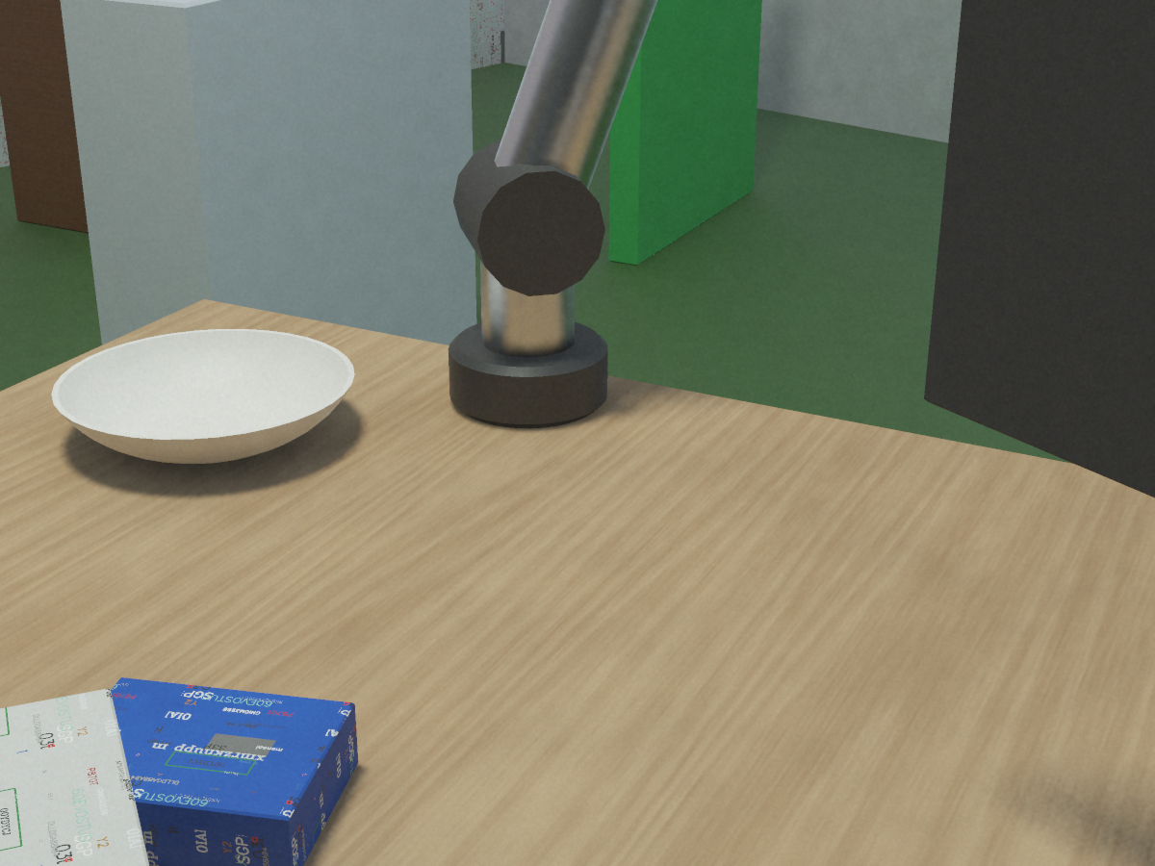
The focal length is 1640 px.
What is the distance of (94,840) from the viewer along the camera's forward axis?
16.96 inches

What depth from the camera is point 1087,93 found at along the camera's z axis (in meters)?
0.455

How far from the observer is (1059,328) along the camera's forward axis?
0.482 metres

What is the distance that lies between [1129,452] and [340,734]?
27.8 cm

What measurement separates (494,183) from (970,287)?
370mm

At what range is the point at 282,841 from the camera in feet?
1.718

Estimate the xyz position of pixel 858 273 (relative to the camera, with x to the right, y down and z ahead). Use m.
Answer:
(0.559, -0.317, 3.259)

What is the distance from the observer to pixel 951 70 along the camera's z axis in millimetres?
4191

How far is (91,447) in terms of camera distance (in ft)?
2.774

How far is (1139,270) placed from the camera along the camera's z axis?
0.455 meters

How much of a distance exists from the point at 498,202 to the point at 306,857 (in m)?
0.382

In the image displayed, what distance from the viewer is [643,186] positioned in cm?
325.0

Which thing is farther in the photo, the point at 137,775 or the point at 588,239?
the point at 588,239

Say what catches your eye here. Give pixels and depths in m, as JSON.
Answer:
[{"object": "bowl", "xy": [204, 394], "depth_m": 0.899}]

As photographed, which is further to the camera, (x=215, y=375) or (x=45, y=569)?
(x=215, y=375)

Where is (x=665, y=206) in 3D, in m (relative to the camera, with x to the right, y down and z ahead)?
(0.181, -0.466, 3.369)

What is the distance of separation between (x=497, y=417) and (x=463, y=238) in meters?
1.448
